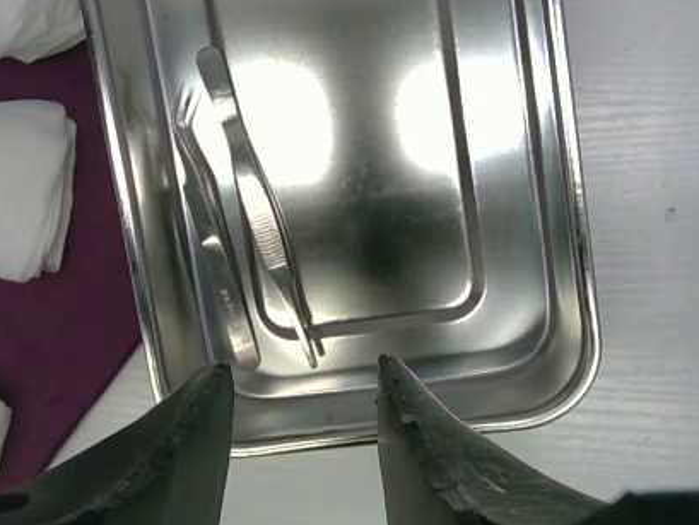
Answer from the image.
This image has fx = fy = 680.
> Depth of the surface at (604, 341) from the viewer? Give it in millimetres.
267 mm
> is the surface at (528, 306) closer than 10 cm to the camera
no
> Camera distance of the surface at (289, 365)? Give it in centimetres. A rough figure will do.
28 cm
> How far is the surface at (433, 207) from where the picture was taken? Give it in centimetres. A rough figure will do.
27 cm
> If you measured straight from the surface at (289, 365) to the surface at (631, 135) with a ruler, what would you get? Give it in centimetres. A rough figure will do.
16 cm
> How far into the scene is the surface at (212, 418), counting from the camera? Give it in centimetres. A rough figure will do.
12 cm
